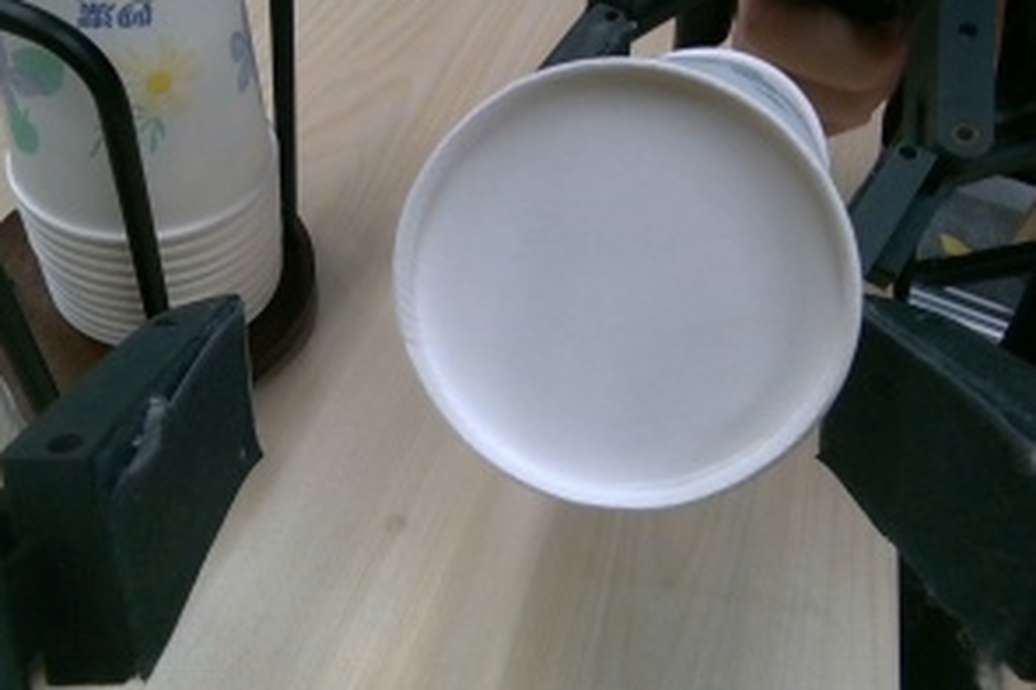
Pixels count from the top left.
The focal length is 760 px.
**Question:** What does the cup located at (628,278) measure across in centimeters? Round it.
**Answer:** approx. 5 cm

